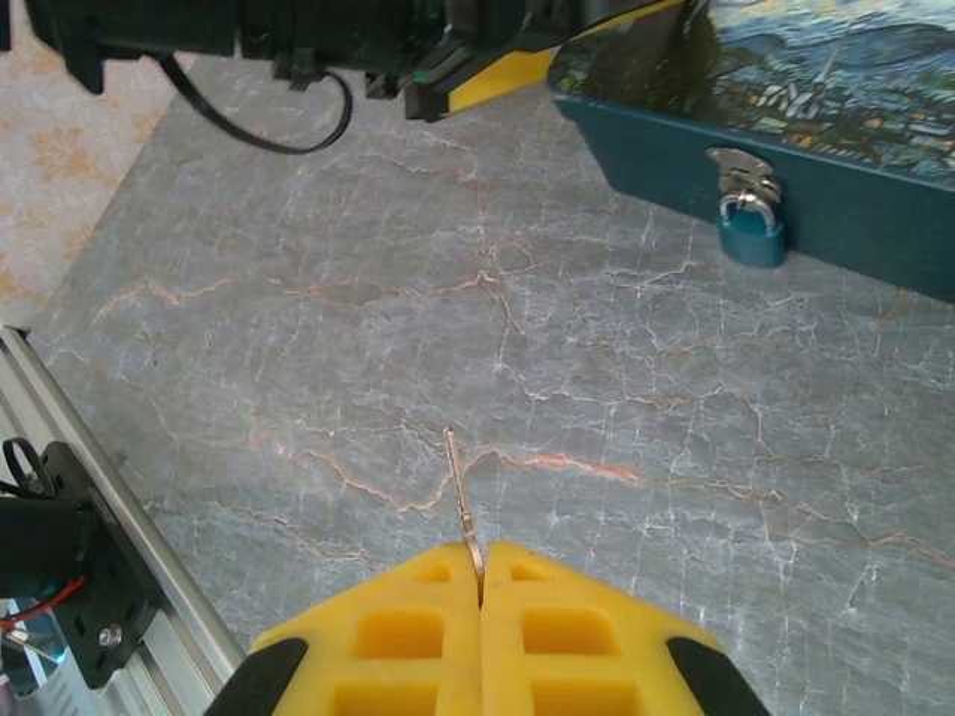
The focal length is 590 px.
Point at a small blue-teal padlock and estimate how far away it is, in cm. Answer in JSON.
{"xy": [751, 230], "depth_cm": 21.7}
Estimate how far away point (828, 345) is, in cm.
22.1
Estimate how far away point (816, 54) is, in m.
0.179
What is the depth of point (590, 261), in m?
0.283
